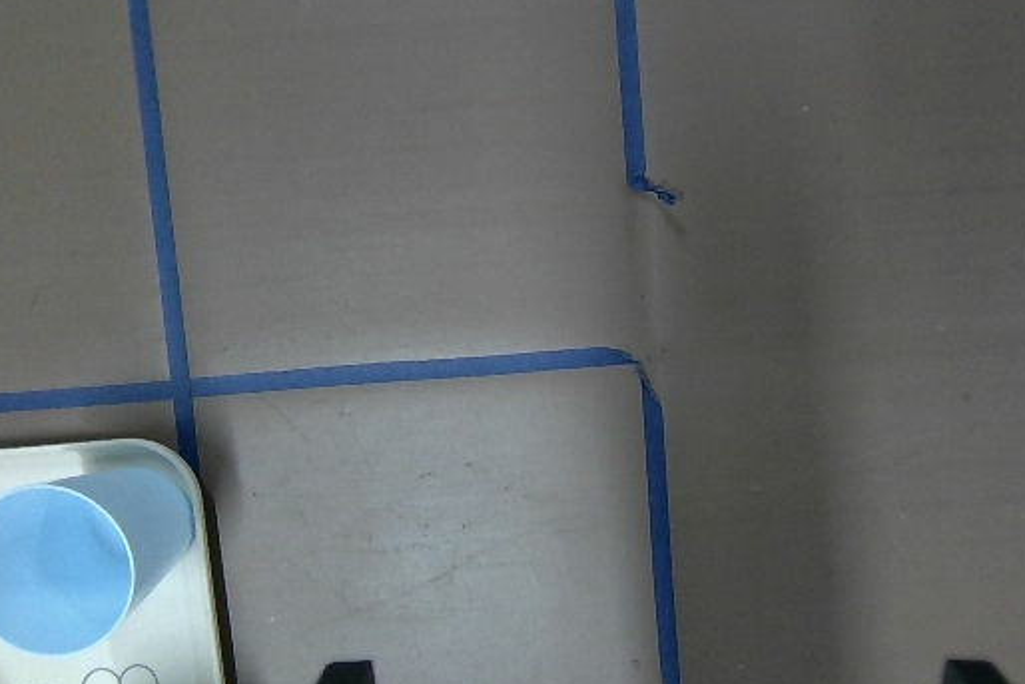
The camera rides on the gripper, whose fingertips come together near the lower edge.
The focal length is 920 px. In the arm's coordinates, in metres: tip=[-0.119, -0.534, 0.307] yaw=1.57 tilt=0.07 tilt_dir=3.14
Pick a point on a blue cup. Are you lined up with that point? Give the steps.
Blue cup: at (64, 553)
Where the gripper would land: (624, 431)
Offset right in the image ~ -0.279 m
Offset up in the image ~ -0.052 m
Image right, in the arm's axes = (cos(yaw), sin(yaw)) = (cos(1.57), sin(1.57)) = (0.001, 1.000)
Image up, in the arm's axes = (-sin(yaw), cos(yaw)) = (-1.000, 0.001)
Move = offset right * image right + offset up * image up = -0.279 * (0.001, 1.000) + (-0.052) * (-1.000, 0.001) = (0.052, -0.279) m
Target = tip + move = (-0.119, -0.534) + (0.052, -0.279) = (-0.067, -0.813) m
Distance to move = sqrt(0.052**2 + (-0.279)**2) = 0.284 m
Lined up (within 0.02 m)? 0.284 >= 0.02, so no
